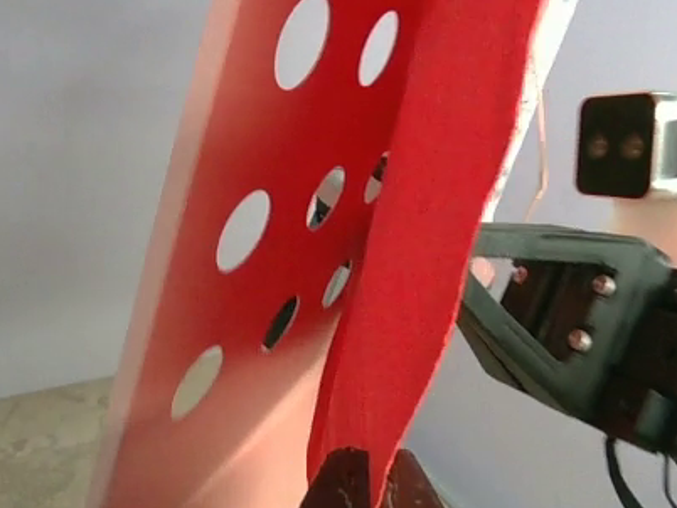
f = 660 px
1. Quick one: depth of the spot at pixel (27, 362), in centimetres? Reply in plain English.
The spot at pixel (27, 362) lies at roughly 78.4 cm from the camera.
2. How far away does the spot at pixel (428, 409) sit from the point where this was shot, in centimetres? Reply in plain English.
The z-distance from the camera to the spot at pixel (428, 409) is 99.0 cm.
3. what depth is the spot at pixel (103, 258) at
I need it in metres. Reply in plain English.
The spot at pixel (103, 258) is at a depth of 0.773 m.
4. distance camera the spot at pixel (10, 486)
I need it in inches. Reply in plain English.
The spot at pixel (10, 486) appears at a camera distance of 27.1 in.
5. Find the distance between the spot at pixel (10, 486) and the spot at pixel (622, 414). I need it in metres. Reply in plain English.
The vector from the spot at pixel (10, 486) to the spot at pixel (622, 414) has a length of 0.668 m.
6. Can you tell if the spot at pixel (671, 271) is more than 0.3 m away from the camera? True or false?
False
